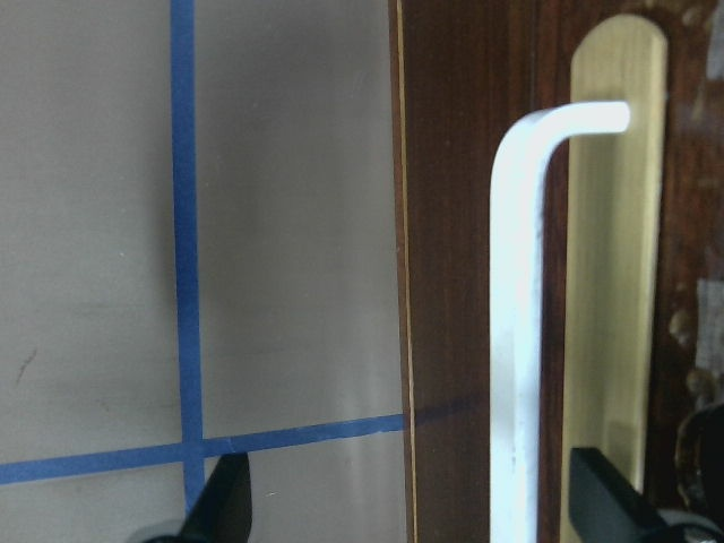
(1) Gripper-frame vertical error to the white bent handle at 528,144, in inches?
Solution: Up by 3.6 inches.
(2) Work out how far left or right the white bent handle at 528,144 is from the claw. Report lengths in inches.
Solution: Right by 1.0 inches.
